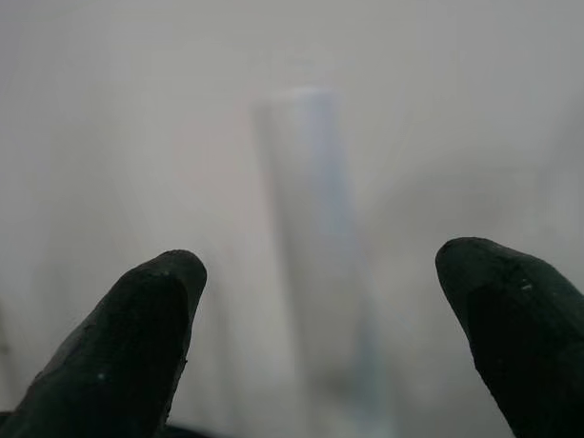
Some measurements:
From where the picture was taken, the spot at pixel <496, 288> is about 7 centimeters away.
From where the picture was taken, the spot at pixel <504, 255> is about 8 centimeters away.
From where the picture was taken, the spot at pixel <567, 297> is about 6 centimeters away.
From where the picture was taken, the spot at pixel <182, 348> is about 8 centimeters away.
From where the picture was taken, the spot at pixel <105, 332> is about 6 centimeters away.
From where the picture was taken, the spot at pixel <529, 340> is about 6 centimeters away.
